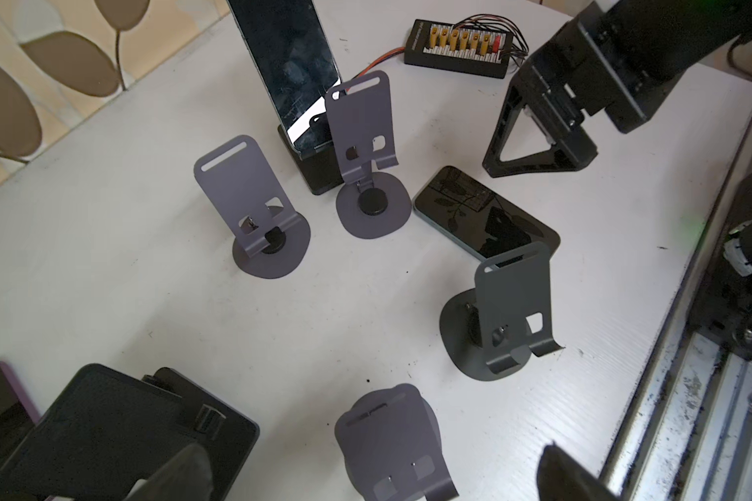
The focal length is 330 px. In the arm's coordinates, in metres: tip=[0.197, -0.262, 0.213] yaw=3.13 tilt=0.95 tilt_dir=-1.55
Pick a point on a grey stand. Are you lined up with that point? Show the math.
Grey stand: pixel (393, 452)
Where the gripper would land if lowered straight down: (381, 459)
Gap right in the picture ≈ 0.008 m
Gap up in the picture ≈ 0.004 m
Picture right, in the arm's axes = (cos(yaw), sin(yaw)) = (cos(3.13), sin(3.13)) = (-1.000, 0.012)
Picture up, in the arm's axes = (-sin(yaw), cos(yaw)) = (-0.012, -1.000)
Move = gap right · picture right + gap up · picture up = 0.008 · (-1.000, 0.012) + 0.004 · (-0.012, -1.000) = (-0.008, -0.004) m
New position = tip + move = (0.197, -0.262) + (-0.008, -0.004) = (0.189, -0.266) m
Distance to move = √((-0.008)² + (-0.004)²) = 0.009 m
Lined up (within 0.02 m)? 0.009 < 0.02, so yes
